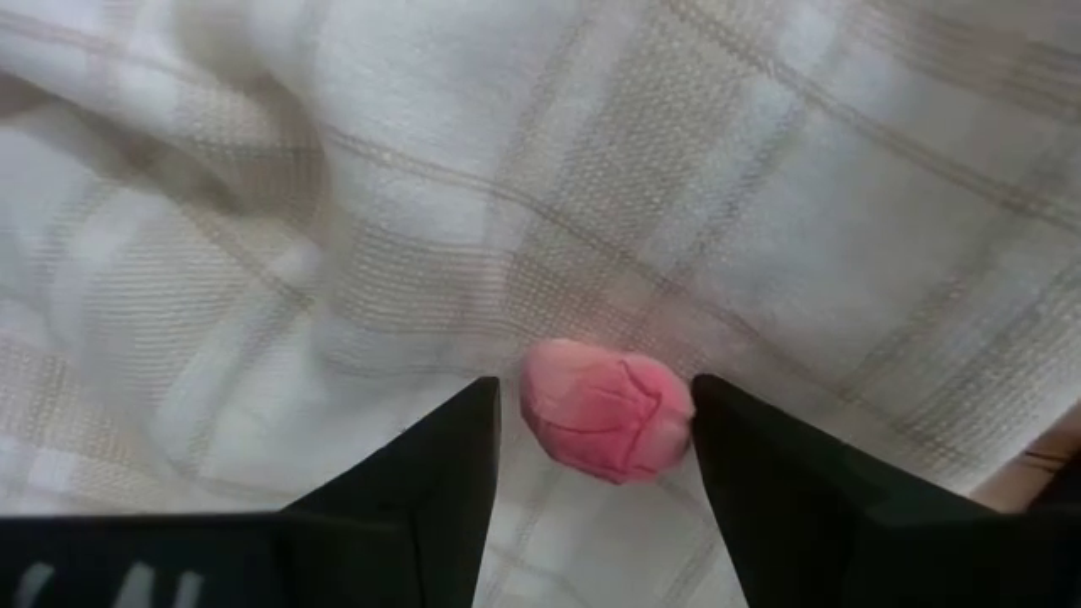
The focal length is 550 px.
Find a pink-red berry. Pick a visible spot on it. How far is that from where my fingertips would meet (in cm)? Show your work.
Where the fingertips would meet: pixel (604, 398), depth ≈ 10.9 cm
Pink-red berry: pixel (605, 416), depth ≈ 9.3 cm
Ahead = object depth − fingertip depth = 9.3 − 10.9 = -1.6 cm
Right of the fingertips ≈ -0.1 cm
Down from the fingertips ≈ 0.0 cm
Total distance = √(ahead² + right² + down²) = √((-1.6)² + (-0.1)² + 0.0²) = 1.6 cm
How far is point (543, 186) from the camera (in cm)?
9.8
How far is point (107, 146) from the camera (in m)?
0.088
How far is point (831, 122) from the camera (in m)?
0.086
